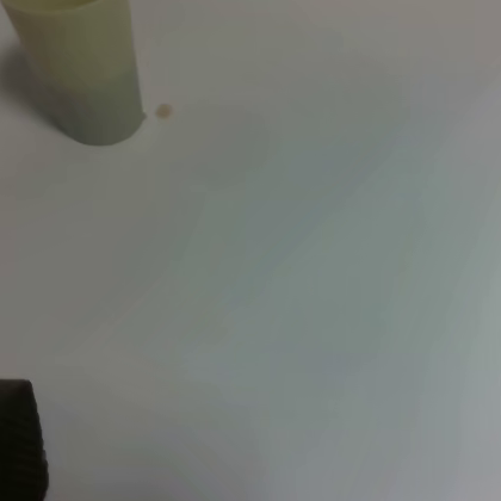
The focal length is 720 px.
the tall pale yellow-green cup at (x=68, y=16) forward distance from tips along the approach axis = 30 centimeters.
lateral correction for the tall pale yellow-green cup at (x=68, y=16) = Left.
